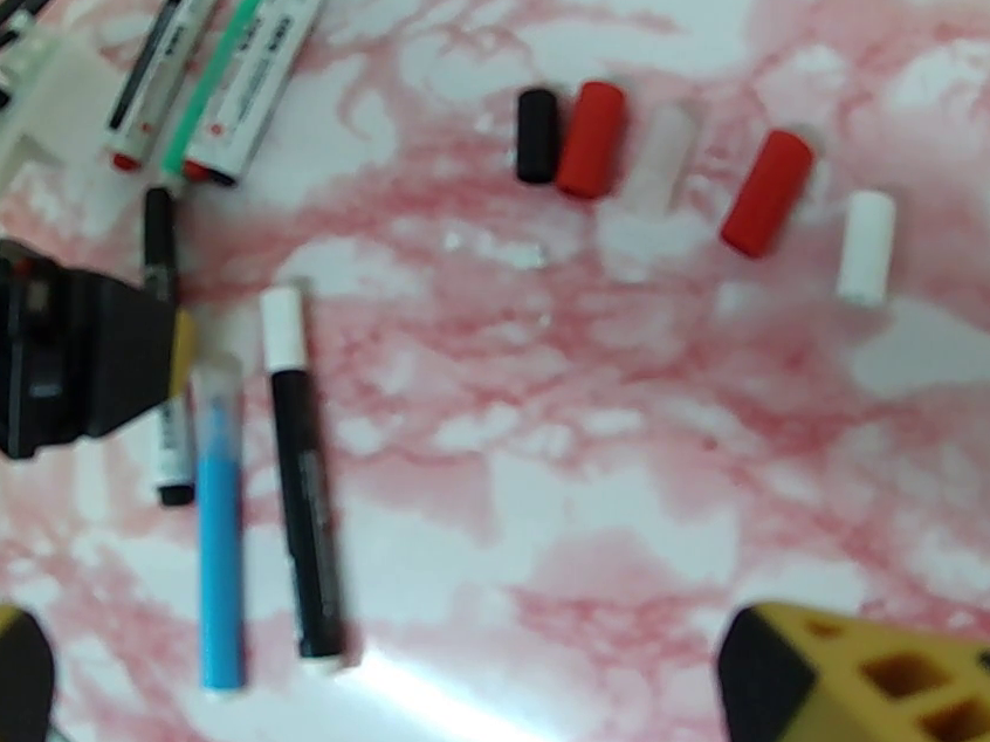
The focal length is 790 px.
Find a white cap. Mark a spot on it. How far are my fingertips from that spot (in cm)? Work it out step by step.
Where the fingertips would meet: pixel (405, 675), depth ≈ 9.0 cm
White cap: pixel (284, 341), depth ≈ 28.6 cm
Forward = object depth - fingertip depth = 28.6 - 9.0 = 19.6 cm
Right of the fingertips ≈ -4.0 cm
Down from the fingertips ≈ -2.9 cm
Total distance = √(forward² + right² + down²) = √(19.6² + (-4.0)² + (-2.9)²) = 20.2 cm
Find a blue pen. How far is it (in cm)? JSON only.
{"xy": [217, 382], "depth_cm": 31.6}
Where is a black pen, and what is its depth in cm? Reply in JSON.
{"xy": [295, 403], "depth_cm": 27.8}
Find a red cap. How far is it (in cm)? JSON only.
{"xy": [597, 128], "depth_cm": 24.2}
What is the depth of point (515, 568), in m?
0.232
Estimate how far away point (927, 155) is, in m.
0.193
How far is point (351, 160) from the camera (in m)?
0.307
